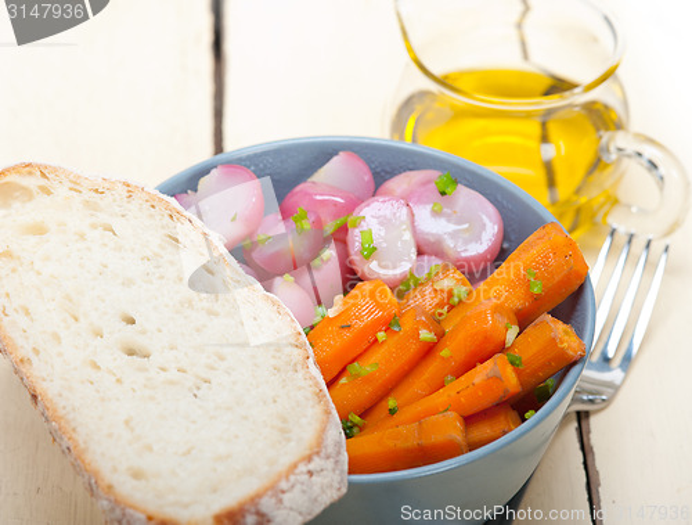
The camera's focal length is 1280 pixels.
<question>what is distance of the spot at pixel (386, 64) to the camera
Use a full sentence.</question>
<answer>Relative to the camera, the spot at pixel (386, 64) sits at a depth of 61.3 centimeters.</answer>
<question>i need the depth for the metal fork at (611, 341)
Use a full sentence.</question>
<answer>The metal fork at (611, 341) has a depth from the camera of 48.3 centimeters.</answer>
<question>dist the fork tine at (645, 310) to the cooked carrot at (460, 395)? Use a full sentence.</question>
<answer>Measured in 3D, the distance from the fork tine at (645, 310) to the cooked carrot at (460, 395) is 13.0 centimeters.</answer>
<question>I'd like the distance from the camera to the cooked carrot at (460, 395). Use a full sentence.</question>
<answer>The scene depth at the cooked carrot at (460, 395) is 39.6 centimeters.</answer>
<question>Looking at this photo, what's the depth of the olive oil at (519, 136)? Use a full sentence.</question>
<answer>The scene depth at the olive oil at (519, 136) is 52.0 centimeters.</answer>
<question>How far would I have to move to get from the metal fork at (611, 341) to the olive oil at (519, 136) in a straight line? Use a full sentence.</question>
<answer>The metal fork at (611, 341) and the olive oil at (519, 136) sit about 9.4 centimeters from each other.</answer>
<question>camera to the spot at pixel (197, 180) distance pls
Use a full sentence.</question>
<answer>From the look of it, the spot at pixel (197, 180) is 46.9 centimeters from the camera.</answer>
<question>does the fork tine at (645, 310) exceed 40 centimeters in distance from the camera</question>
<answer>Yes.</answer>
